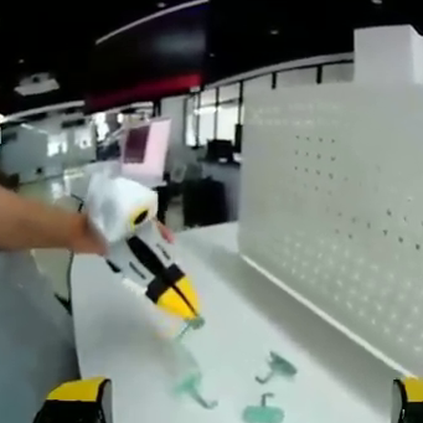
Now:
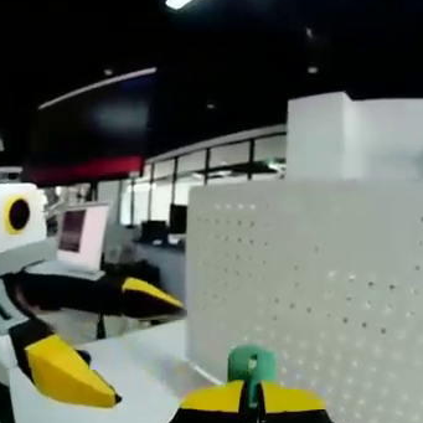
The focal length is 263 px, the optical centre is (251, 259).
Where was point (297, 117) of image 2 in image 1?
[363, 46]
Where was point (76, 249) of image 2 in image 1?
[140, 161]
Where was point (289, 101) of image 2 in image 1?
[355, 30]
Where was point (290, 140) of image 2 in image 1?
[357, 69]
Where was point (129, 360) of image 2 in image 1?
[184, 251]
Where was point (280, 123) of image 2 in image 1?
[347, 51]
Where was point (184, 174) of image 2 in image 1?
[250, 97]
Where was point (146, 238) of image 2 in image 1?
[212, 156]
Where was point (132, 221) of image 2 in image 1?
[197, 142]
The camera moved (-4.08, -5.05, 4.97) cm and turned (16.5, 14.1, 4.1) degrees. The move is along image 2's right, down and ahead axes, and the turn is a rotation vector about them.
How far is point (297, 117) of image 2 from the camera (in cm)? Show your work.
In image 1: (363, 46)
Lens distortion: too large to triangulate
Estimated depth ≈ 264.1 cm
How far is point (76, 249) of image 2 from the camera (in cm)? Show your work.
In image 1: (140, 161)
Lens distortion: too large to triangulate
Estimated depth ≈ 76.9 cm
